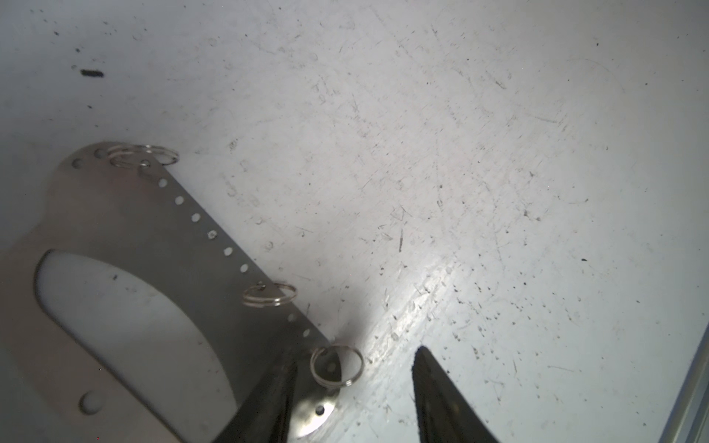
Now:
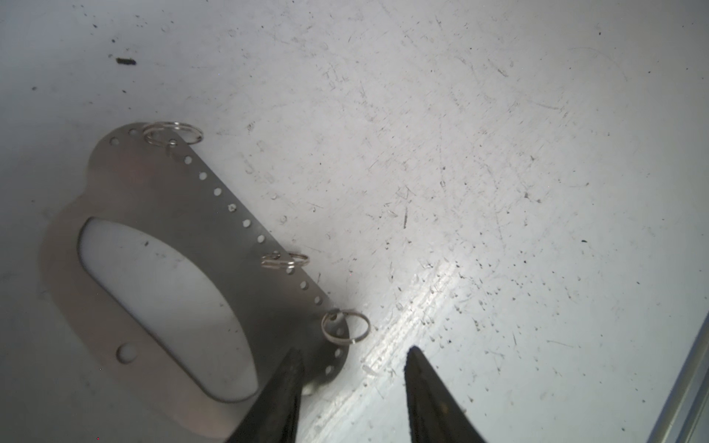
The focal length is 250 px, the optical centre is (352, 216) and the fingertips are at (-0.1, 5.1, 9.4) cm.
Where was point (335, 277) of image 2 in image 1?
[326, 307]
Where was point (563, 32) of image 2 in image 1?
[561, 43]
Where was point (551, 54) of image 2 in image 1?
[549, 66]
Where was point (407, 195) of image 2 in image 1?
[403, 216]
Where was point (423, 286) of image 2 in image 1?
[419, 313]
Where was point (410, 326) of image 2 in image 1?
[406, 357]
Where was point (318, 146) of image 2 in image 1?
[307, 165]
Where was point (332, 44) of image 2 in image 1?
[322, 55]
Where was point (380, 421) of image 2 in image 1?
out of view
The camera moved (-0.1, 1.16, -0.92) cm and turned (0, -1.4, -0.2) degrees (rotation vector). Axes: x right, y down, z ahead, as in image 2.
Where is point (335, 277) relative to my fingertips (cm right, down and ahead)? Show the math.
Same point in image 1: (326, 307)
Lens distortion: small
With the camera's turn undone = (326, 307) rotated by (0, 1.4, 0.2) degrees = (332, 307)
Disparity in y = 307 - 277 = 30 px
Pixels from centre = 307 - 216 = 91 px
Depth = (focal length * move down - pixels from centre * move ahead) / disparity = (250 * 1.16 - 91 * (-0.92)) / 30 = (290 - (-83.72)) / 30 = 373.72 / 30 = 12.5 cm
Right of the camera ≈ -0.8 cm
Down from the camera ≈ 2.9 cm
From the fingertips = (right, down, depth) - fingertips = (-0.8, 2.9, 12.5) - (-0.1, 5.1, 9.4) = (-0.7, -2.2, 3.1) cm
Between the fingers? no
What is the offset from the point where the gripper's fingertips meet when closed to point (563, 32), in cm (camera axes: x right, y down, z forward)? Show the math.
Same point in image 1: (561, 43)
Lens distortion: small
With the camera's turn undone = (561, 43) rotated by (0, 1.4, 0.2) degrees = (572, 40)
Disparity in x = 572 - 563 = 9 px, too small to triangulate
Depth ≈ 18.9 cm
Right of the camera ≈ 16.0 cm
Down from the camera ≈ -13.0 cm
From the fingertips = (right, down, depth) - fingertips = (16.0, -13.0, 18.9) - (-0.1, 5.1, 9.4) = (16.1, -18.1, 9.5) cm
Between the fingers? no
